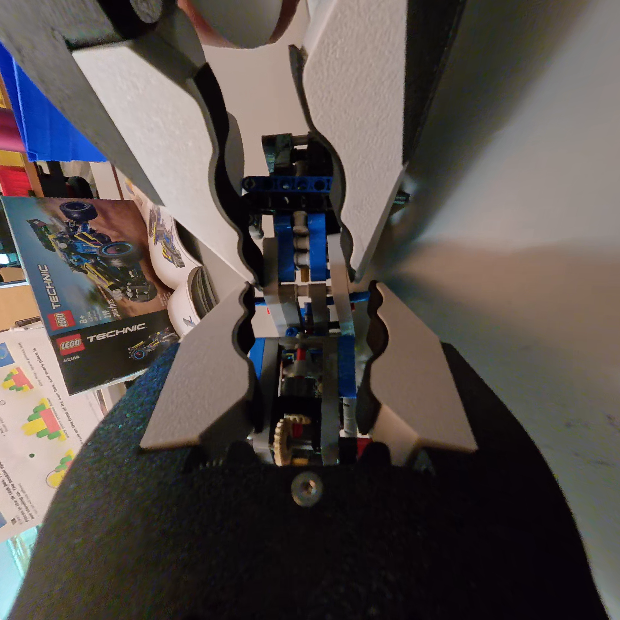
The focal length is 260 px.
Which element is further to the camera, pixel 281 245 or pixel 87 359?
pixel 87 359

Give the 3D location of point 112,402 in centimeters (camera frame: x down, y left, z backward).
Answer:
(13.7, 29.2, -38.5)

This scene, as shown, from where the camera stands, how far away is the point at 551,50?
0.089 m

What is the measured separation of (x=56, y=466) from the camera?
1.268 feet

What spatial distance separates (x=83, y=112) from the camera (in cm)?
6.7

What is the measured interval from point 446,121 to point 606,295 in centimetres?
9.2

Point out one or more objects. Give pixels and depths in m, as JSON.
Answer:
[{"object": "tan gear", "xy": [283, 439], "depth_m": 0.114}, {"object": "open instruction booklet", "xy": [181, 268], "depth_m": 0.321}, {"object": "printed sheet", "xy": [30, 419], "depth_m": 0.373}, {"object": "toy set box", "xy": [90, 288], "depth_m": 0.322}]

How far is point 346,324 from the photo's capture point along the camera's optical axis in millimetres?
142

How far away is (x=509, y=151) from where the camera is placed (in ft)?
0.335

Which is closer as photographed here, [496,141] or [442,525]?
[442,525]

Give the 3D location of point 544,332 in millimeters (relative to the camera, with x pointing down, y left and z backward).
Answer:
(9, -96, -107)

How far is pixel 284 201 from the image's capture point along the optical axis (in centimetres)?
12.2

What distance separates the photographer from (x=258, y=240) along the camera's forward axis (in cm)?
22.2

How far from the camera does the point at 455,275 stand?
125 millimetres

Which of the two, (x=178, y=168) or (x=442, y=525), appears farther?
(x=178, y=168)

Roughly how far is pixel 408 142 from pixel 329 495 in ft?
0.300

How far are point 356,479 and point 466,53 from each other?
0.155 metres

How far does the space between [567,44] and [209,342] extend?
15.6 centimetres
